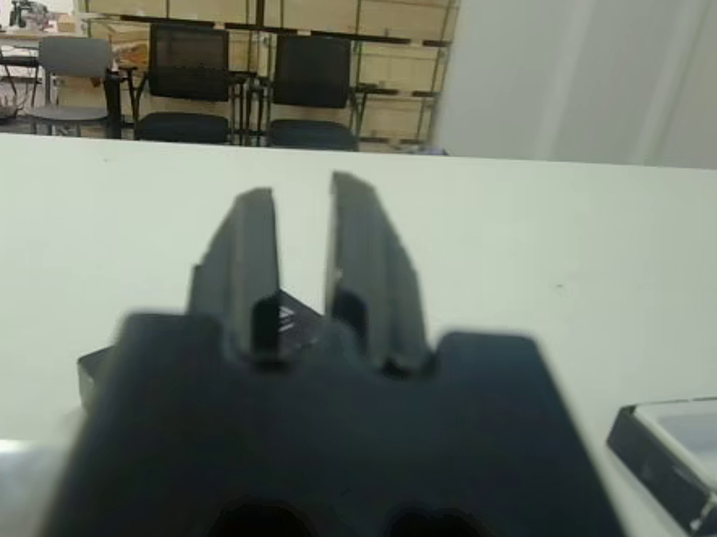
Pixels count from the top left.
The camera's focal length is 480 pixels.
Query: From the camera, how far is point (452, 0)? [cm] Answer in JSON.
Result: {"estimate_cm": 238.3}
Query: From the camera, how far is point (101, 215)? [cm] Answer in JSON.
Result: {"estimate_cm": 38.5}
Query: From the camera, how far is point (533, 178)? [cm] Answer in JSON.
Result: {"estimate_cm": 63.7}
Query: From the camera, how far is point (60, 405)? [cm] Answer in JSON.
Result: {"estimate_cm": 20.0}
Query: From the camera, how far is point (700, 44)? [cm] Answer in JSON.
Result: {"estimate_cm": 213.8}
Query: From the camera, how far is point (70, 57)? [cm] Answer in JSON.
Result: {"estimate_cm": 197.1}
